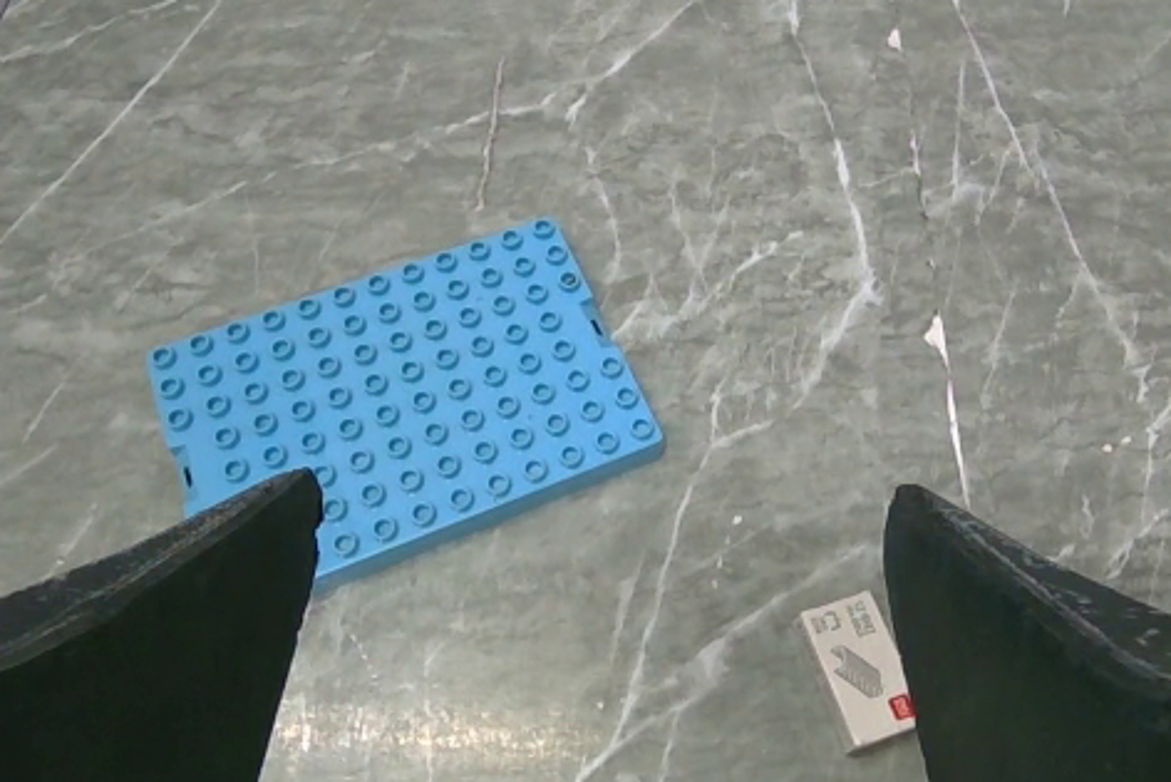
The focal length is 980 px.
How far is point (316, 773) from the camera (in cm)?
36.2
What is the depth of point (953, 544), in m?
0.116
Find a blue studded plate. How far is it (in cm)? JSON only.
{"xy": [452, 391], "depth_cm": 41.8}
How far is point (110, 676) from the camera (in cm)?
9.1
